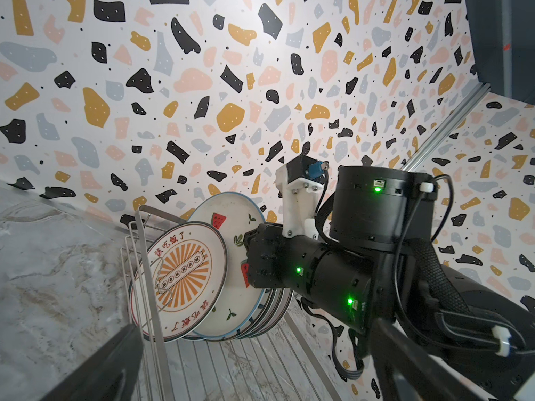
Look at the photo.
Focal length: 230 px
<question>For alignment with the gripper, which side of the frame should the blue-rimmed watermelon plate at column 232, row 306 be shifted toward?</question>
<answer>Right</answer>
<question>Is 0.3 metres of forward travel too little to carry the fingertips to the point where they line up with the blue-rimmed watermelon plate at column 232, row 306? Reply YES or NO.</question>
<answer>NO</answer>
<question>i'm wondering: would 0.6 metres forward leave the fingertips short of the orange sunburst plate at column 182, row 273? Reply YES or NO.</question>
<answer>NO</answer>
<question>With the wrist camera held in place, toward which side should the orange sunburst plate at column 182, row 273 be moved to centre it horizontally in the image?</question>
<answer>Right</answer>
